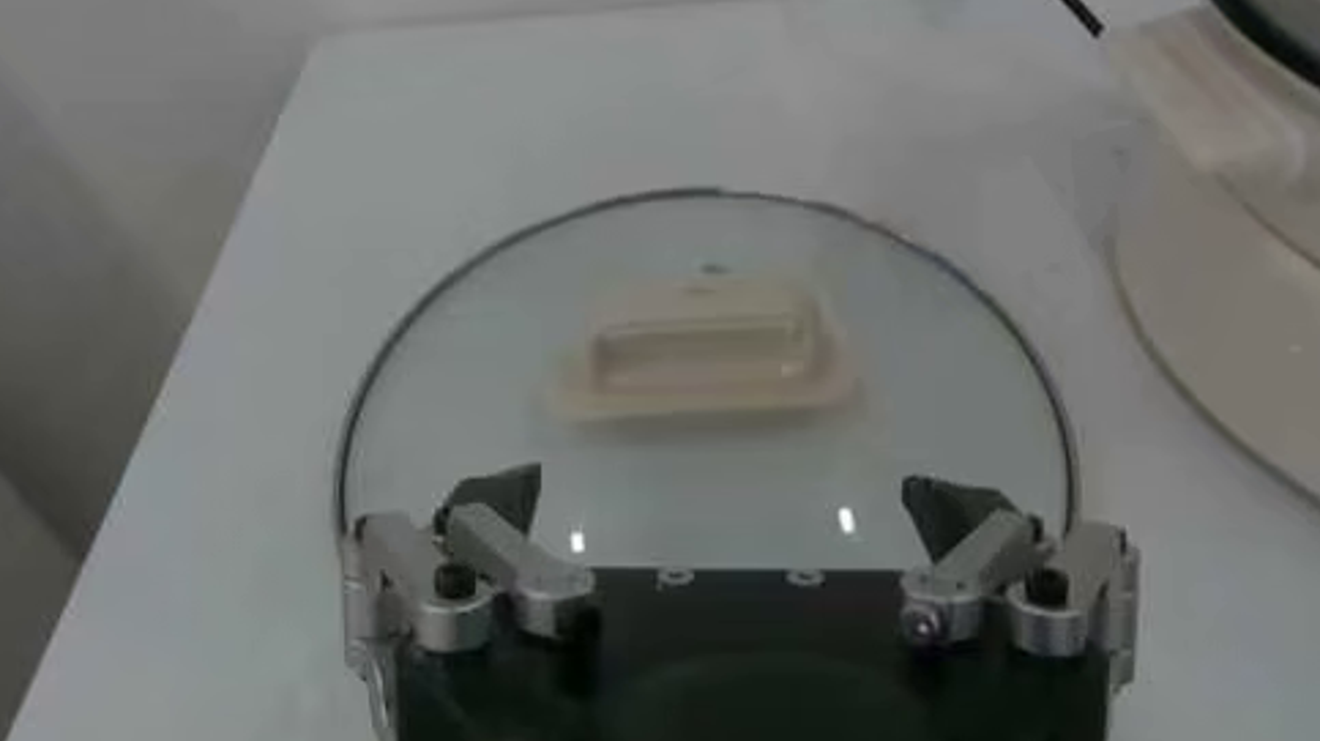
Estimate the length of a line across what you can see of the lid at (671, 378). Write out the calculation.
True size ≈ 27.7 cm
Edge pixels: (373, 378), (1045, 378)
Size in pixels = 1045 - 373 = 672 px
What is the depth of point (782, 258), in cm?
41.9
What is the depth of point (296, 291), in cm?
41.8
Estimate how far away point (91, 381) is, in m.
0.76
